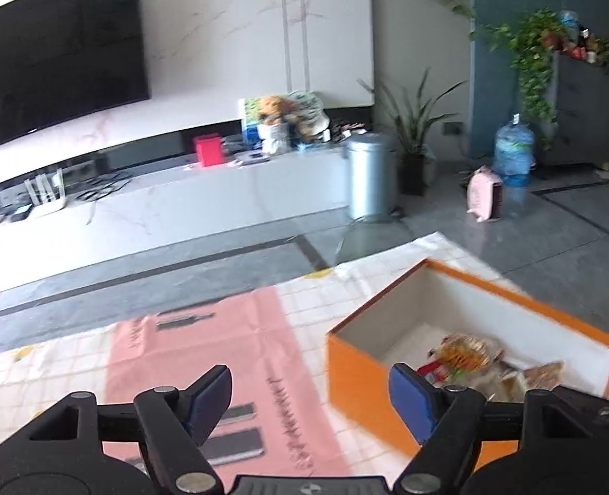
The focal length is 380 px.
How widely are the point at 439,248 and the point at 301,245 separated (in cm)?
94.8

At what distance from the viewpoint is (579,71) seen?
203.1 centimetres

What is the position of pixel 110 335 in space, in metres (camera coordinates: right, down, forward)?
(-0.321, 0.138, 0.559)

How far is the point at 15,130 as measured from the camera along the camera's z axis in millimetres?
1357

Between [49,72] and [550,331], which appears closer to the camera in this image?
[550,331]

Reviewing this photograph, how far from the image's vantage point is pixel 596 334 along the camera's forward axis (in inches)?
13.25

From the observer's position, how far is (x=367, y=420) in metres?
0.366

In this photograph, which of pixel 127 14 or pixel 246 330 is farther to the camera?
pixel 127 14

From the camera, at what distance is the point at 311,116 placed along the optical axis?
1.891 metres

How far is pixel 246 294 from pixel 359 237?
1118mm

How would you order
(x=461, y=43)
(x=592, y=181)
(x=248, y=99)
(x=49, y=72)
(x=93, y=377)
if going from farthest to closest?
1. (x=592, y=181)
2. (x=461, y=43)
3. (x=248, y=99)
4. (x=49, y=72)
5. (x=93, y=377)

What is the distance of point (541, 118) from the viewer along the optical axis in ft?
7.253

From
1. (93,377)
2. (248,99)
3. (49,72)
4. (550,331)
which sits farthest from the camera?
(248,99)

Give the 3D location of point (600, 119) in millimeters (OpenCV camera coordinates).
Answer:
(2392, -1117, 2309)

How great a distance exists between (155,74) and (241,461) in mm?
1748

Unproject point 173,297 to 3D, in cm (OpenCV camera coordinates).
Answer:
(-49.4, 18.1, 137.1)

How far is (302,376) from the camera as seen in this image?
47.3cm

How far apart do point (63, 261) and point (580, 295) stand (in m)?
2.248

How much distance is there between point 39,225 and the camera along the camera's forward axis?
144.7cm

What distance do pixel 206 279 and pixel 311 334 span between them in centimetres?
99.5

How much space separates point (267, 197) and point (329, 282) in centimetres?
122.3

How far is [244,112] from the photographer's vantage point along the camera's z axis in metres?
1.825

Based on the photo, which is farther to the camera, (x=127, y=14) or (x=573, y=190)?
(x=573, y=190)
